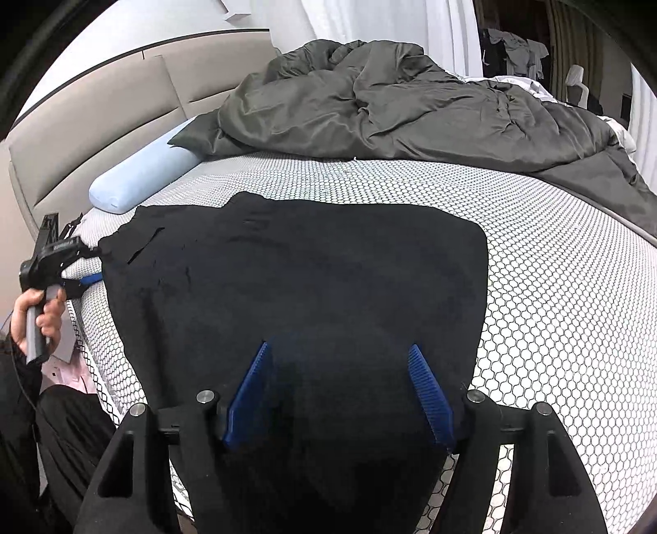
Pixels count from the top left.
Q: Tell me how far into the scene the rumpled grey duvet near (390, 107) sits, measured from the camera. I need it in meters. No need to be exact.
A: About 0.51 meters from the camera.
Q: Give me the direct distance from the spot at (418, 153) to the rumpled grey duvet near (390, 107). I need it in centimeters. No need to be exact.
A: 16 centimeters
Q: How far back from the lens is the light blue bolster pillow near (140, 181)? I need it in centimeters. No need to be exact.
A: 59 centimeters from the camera.
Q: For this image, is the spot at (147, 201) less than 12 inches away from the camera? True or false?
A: False
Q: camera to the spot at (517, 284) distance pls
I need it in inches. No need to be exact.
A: 9 inches, roughly.
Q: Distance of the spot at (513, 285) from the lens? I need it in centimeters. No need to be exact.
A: About 22 centimeters from the camera.
